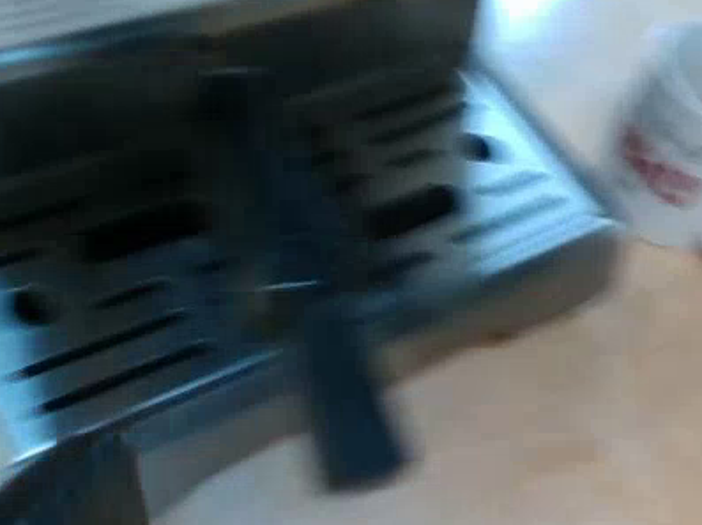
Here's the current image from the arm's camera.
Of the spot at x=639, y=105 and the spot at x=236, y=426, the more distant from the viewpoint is the spot at x=639, y=105.
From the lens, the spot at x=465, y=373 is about 490mm away.
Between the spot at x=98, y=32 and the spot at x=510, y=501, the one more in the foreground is the spot at x=98, y=32.
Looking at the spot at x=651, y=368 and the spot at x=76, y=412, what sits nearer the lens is the spot at x=76, y=412.
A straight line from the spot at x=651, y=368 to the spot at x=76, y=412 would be 280mm long.
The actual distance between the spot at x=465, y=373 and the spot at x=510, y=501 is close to 63mm.
